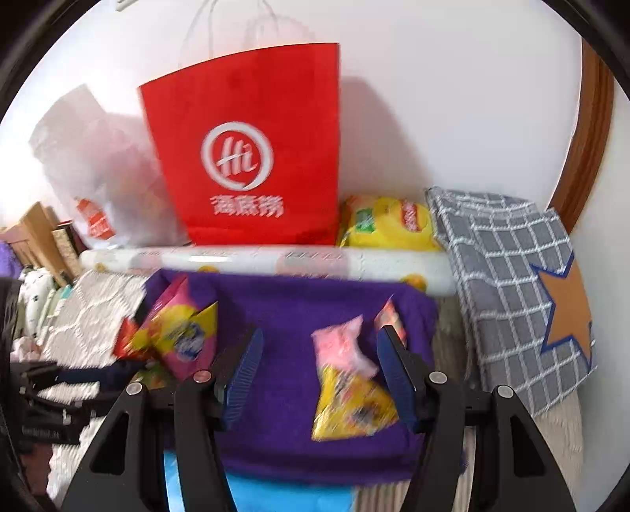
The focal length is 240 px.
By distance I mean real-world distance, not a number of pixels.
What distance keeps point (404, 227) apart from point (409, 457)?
285 millimetres

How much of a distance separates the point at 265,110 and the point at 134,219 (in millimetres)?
256

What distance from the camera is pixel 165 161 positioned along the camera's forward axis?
0.780ft

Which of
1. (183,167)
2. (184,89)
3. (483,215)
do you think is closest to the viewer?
(184,89)

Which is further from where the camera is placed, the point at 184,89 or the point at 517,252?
the point at 517,252

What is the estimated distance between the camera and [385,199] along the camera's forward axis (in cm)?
35.8

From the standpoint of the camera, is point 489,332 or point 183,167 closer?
point 489,332

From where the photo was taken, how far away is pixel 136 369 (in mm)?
200

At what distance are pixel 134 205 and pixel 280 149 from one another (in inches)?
9.46

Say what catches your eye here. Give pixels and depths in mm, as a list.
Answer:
- pink packet (343, 347): 221 mm

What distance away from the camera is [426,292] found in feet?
0.875

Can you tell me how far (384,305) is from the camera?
24.7 cm

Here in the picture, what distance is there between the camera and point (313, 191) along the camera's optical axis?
0.257 metres

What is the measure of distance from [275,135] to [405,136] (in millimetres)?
204

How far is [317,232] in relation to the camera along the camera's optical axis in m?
0.301

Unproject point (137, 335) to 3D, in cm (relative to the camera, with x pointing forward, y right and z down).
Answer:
(20.5, -20.3, 7.5)

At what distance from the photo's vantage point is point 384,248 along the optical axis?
0.303 metres

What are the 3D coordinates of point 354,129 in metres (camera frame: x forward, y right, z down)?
(0.307, 0.049, -0.199)
